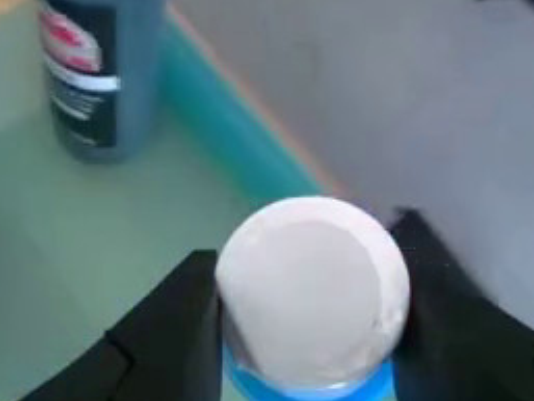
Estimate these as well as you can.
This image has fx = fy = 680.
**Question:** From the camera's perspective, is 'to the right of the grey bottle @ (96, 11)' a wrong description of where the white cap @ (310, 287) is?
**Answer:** no

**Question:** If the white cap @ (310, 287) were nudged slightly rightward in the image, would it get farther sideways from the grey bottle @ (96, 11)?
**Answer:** yes

